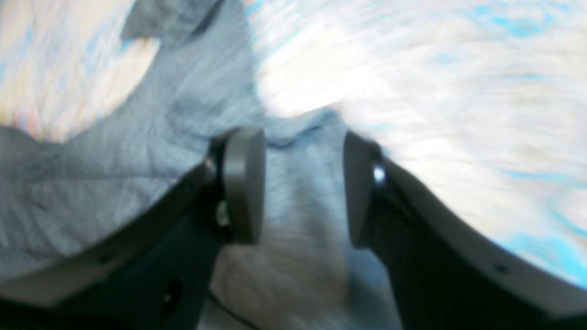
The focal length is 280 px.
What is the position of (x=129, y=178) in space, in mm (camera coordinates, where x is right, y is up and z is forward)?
(-182, -15, 311)

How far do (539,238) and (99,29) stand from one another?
1.917 feet

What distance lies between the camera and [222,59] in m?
0.33

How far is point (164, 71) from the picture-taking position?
0.35m

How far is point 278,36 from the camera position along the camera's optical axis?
313 millimetres

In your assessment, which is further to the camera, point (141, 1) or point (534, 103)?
point (141, 1)

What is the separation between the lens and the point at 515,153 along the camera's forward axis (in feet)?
0.67

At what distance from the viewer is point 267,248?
233 mm

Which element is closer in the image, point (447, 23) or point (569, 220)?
point (569, 220)

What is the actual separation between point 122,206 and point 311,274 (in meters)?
0.22

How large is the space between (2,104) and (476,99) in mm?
645

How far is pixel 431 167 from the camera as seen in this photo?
0.21m

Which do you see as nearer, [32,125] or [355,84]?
[355,84]

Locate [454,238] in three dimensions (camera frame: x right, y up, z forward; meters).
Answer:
(0.036, -0.017, 0.061)

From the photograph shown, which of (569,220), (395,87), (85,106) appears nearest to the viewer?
(569,220)

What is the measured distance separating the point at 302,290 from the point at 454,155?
161 mm

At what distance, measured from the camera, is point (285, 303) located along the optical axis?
218mm

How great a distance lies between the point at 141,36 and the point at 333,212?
367 millimetres

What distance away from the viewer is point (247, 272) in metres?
0.23

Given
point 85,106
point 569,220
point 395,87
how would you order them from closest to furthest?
point 569,220 < point 395,87 < point 85,106

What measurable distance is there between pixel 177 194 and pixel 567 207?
0.804 ft

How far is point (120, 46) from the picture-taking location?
15.53 inches

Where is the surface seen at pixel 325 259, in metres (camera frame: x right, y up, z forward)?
(0.025, -0.074, 0.216)
